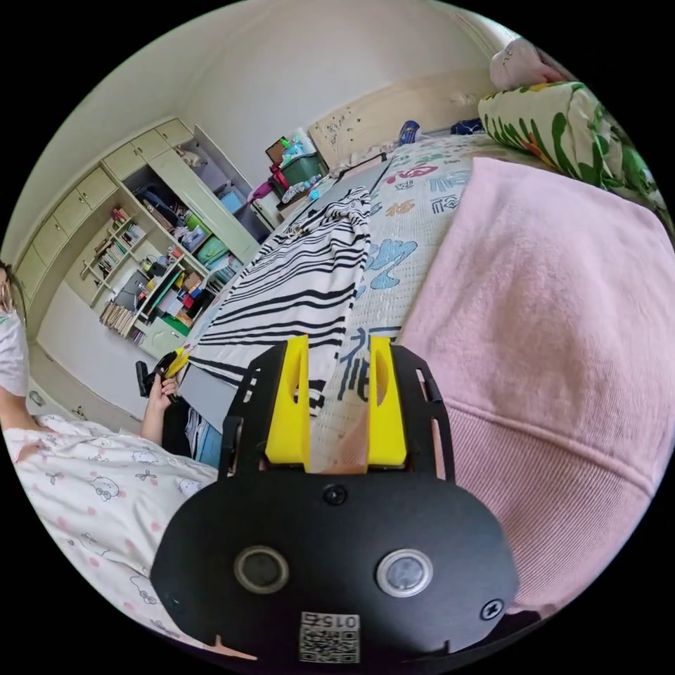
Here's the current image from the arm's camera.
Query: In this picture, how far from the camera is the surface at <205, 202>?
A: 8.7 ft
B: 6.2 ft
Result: B
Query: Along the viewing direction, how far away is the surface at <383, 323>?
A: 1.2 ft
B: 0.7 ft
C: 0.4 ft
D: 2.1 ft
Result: B
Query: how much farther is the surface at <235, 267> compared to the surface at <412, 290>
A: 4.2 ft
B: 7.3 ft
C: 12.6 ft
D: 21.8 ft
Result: B
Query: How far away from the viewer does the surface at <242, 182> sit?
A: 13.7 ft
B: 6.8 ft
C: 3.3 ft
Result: B
